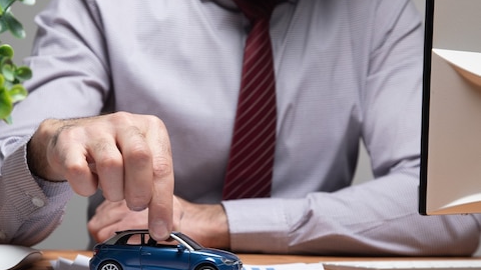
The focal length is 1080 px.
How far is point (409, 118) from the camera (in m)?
1.454
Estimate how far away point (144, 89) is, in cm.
143.8
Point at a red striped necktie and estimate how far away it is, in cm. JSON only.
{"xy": [255, 101], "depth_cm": 143.1}
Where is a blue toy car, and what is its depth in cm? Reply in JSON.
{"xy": [161, 260], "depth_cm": 86.9}
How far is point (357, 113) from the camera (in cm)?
150.7
